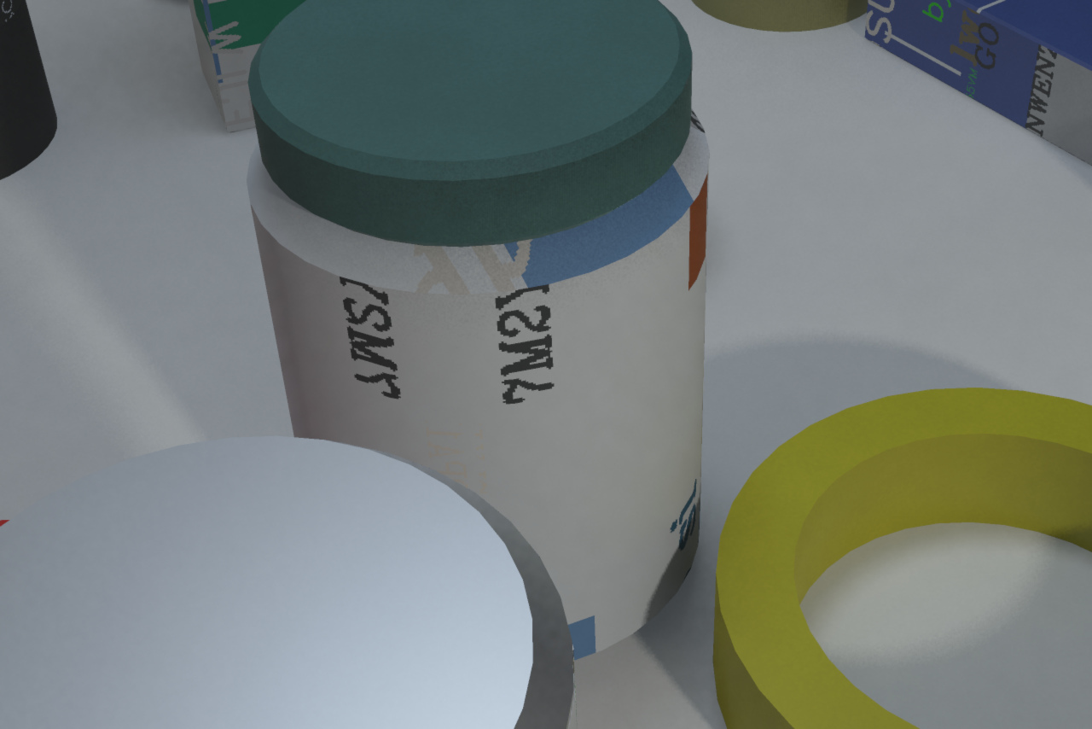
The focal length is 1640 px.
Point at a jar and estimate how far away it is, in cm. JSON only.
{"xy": [499, 267], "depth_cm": 24.4}
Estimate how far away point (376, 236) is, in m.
0.245
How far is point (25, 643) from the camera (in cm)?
17.0
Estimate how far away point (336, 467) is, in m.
0.189
